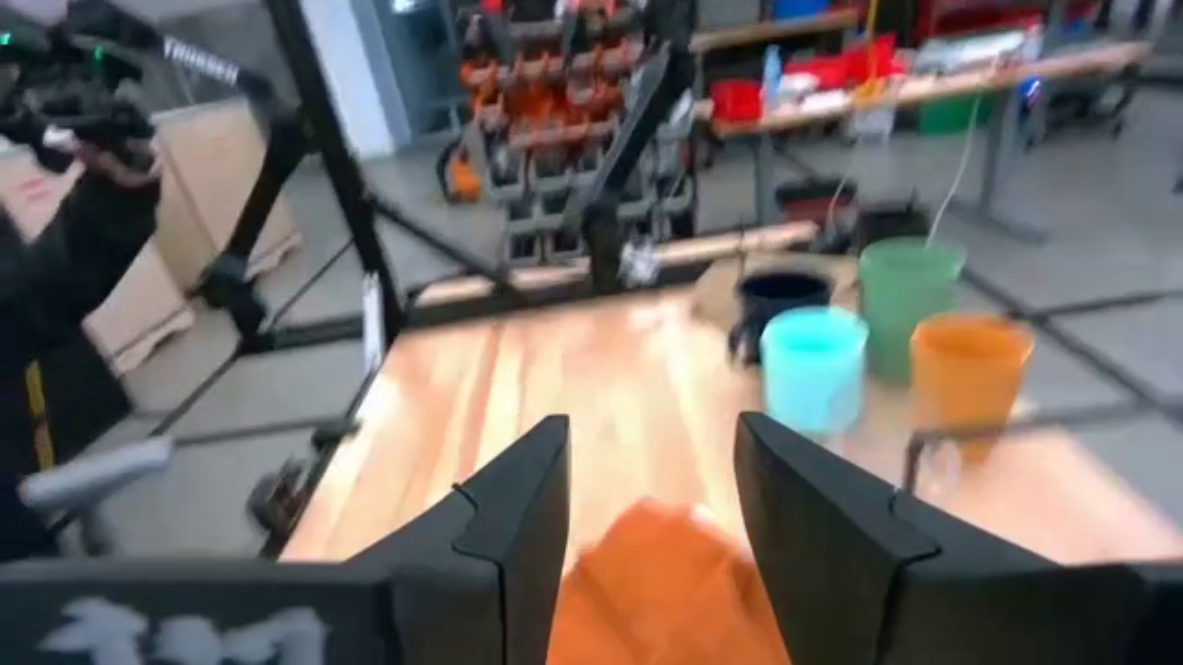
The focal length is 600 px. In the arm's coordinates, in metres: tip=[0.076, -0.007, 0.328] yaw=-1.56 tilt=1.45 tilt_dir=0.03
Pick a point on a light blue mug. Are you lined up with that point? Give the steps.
Light blue mug: at (814, 372)
Going straight down, the gripper lands: below the image
Gap right in the image ≈ 0.137 m
Gap up in the image ≈ 0.335 m
Image right, in the arm's axes = (cos(yaw), sin(yaw)) = (cos(-1.56), sin(-1.56)) = (0.011, -1.000)
Image up, in the arm's axes = (-sin(yaw), cos(yaw)) = (1.000, 0.011)
Move = gap right × image right + gap up × image up = 0.137 × (0.011, -1.000) + 0.335 × (1.000, 0.011) = (0.337, -0.133) m
Goal = tip + move = (0.076, -0.007) + (0.337, -0.133) = (0.413, -0.140) m
Length of the move = √(0.337² + (-0.133)²) = 0.362 m
Lined up (within 0.02 m)? 0.362 ≥ 0.02, so no
